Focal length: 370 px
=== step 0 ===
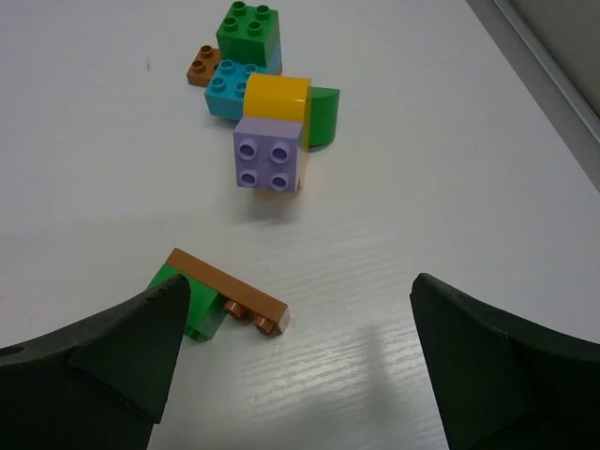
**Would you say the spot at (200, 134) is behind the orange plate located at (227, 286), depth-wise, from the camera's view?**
Yes

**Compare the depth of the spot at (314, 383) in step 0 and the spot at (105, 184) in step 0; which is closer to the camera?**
The spot at (314, 383) in step 0

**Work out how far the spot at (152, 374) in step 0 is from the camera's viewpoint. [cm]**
11.3 centimeters

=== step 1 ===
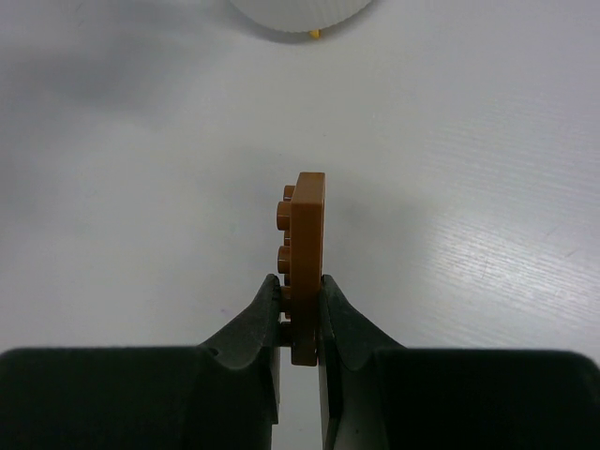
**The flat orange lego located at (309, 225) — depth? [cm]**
11.3 centimeters

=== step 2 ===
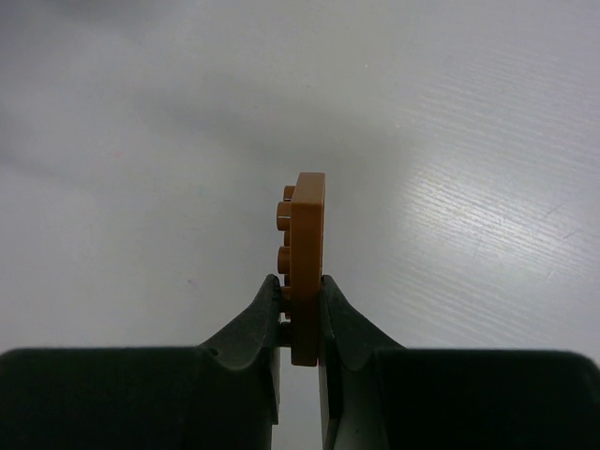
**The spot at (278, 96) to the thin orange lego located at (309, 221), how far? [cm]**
15.6 centimeters

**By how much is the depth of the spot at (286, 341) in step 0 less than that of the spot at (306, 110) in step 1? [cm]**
9.1 centimeters

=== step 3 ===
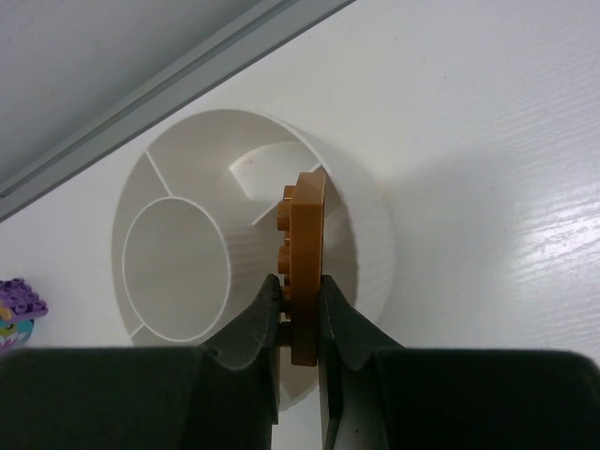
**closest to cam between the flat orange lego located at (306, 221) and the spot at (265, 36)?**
The flat orange lego located at (306, 221)

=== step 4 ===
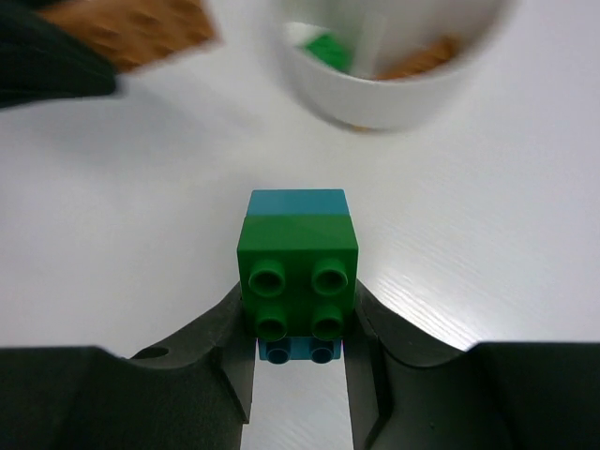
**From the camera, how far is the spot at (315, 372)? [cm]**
28.2 centimeters

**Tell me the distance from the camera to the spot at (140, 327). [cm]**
30.0 centimeters

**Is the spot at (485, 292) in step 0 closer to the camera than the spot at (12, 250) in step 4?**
Yes

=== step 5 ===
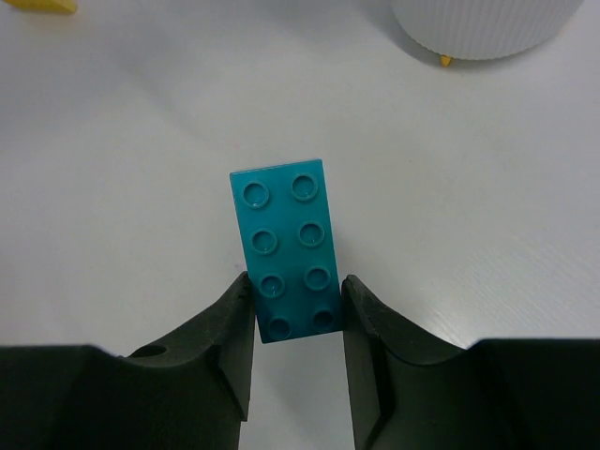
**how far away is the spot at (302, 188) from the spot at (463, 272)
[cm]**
17.5 centimeters

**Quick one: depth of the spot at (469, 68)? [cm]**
29.3 centimeters

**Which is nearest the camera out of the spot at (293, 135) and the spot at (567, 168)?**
The spot at (567, 168)

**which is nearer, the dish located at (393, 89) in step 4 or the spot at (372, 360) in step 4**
The spot at (372, 360) in step 4

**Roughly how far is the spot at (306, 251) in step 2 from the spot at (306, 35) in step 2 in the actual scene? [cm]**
17.5 centimeters

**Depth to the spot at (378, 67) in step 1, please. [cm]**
26.8 centimeters

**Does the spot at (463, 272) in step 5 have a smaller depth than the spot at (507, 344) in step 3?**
No

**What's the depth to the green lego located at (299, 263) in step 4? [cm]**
9.7 centimeters

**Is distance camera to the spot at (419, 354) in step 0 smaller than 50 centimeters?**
Yes

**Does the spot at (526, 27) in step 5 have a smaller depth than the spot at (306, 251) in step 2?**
No

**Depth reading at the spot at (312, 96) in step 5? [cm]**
32.1 centimeters

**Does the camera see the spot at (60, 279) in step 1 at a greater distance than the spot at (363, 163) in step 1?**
Yes

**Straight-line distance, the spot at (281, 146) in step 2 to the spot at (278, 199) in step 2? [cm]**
3.5 centimeters

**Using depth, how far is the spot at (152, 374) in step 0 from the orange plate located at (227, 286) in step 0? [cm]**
6.5 centimeters

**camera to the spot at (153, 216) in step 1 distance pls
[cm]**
31.6 centimeters

